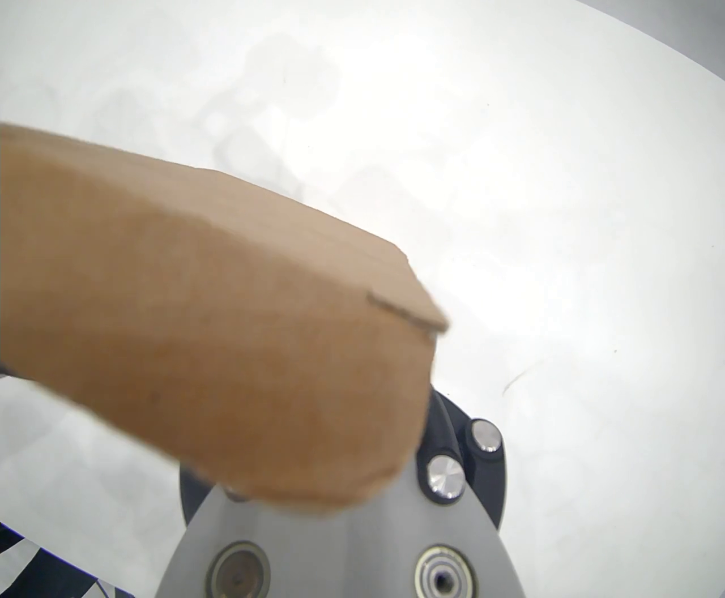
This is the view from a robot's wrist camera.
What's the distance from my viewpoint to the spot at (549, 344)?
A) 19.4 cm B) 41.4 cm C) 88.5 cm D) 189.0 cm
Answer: A) 19.4 cm
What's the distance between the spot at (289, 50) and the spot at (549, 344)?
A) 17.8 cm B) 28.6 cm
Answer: B) 28.6 cm
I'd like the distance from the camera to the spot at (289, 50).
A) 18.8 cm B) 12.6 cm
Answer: A) 18.8 cm
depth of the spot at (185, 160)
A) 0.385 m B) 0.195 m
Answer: B) 0.195 m
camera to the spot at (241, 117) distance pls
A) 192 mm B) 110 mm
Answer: A) 192 mm
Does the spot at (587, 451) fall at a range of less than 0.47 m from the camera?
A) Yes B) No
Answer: A) Yes
